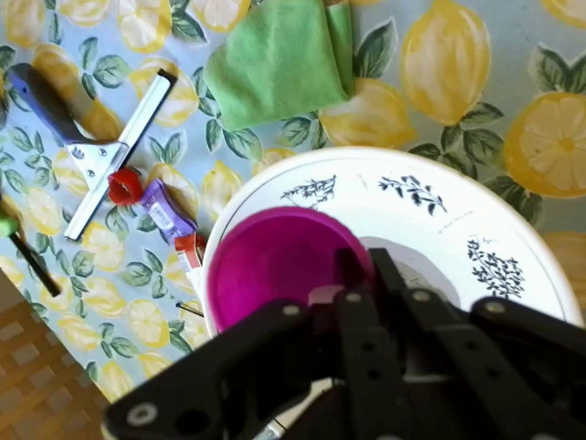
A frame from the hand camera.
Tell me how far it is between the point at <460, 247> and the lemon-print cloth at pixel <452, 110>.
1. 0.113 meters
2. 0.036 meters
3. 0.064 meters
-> 1
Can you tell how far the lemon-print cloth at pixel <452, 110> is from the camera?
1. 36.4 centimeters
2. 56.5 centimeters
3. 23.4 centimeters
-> 1
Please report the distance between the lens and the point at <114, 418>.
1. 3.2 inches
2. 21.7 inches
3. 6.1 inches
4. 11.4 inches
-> 1
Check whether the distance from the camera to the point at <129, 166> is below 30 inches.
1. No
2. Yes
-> 2
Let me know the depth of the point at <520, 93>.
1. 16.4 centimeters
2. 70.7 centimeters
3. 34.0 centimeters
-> 3
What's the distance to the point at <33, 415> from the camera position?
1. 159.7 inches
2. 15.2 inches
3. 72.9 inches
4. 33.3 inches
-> 4
